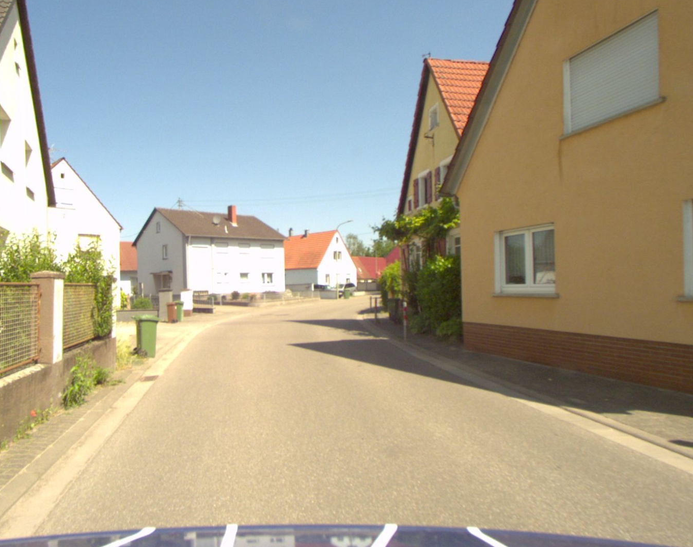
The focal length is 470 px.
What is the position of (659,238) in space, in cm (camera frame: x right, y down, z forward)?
(396, -44, 752)

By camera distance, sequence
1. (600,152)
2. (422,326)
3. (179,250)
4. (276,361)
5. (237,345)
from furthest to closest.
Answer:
(179,250)
(422,326)
(237,345)
(276,361)
(600,152)

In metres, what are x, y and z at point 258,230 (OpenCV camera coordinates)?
(-9.49, -4.42, 47.92)

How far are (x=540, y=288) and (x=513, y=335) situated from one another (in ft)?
3.27

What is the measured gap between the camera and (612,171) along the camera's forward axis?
8.10m

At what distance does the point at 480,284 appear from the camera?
10.8 metres

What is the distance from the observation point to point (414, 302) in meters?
15.6

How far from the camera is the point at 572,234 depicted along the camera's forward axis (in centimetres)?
877

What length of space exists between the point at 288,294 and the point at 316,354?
34044 mm

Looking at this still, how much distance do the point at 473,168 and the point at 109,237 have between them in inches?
1016

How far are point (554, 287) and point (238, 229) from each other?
39192mm

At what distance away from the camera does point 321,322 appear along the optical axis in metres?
21.4

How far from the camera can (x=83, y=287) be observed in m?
6.70

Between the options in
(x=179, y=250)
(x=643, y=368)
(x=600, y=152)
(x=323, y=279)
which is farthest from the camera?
(x=323, y=279)

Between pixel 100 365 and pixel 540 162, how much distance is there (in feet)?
27.3

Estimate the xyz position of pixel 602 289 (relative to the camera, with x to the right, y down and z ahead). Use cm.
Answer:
(365, 26, 825)

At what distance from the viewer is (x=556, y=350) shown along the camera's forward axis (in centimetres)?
900

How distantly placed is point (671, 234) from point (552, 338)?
2.47 metres

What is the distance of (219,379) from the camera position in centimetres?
814

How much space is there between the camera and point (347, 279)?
6474cm

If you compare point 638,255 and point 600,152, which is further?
point 600,152

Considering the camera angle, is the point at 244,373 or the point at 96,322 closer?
the point at 96,322

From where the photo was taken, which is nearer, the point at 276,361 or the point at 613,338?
the point at 613,338
